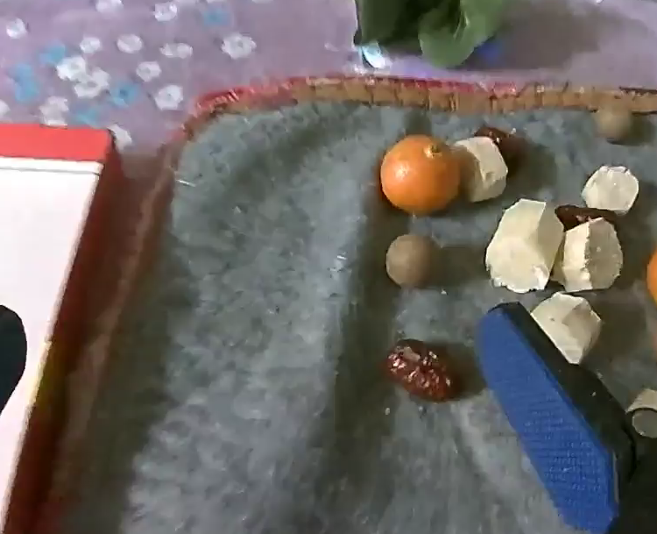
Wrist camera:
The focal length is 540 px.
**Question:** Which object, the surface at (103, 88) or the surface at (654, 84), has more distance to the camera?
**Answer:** The surface at (654, 84) is further.

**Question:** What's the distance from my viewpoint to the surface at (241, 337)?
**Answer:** Its depth is about 165 millimetres.

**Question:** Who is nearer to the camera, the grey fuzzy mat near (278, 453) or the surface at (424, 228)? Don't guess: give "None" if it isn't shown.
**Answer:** The closer one is the grey fuzzy mat near (278, 453).

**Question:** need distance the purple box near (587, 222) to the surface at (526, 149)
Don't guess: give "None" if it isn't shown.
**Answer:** None

